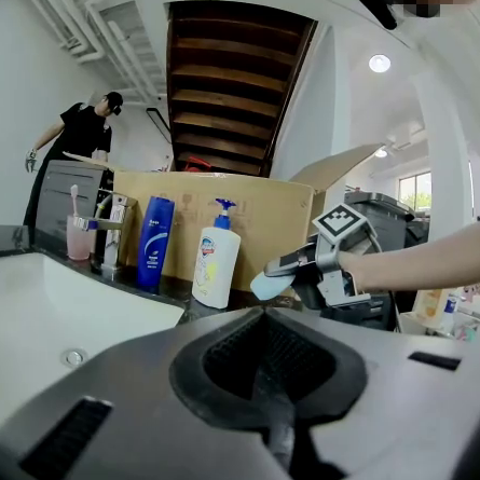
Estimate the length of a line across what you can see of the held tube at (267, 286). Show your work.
Real size ≈ 6.9 cm
Opposite edges: (250, 285), (287, 289)
Size in pixels = √((287 - 250)² + (289 - 285)²) = 37 px
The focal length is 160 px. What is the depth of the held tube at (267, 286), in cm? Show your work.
Depth = focal length × real size / size in pixels = 160 × 6.9 / 37 = 29.8 cm
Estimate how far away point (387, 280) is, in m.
0.204
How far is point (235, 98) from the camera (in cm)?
151.4
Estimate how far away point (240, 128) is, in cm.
178.2
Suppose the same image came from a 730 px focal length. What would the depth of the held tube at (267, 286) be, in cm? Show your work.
Depth = focal length × real size / size in pixels = 730 × 6.9 / 37 = 136.1 cm
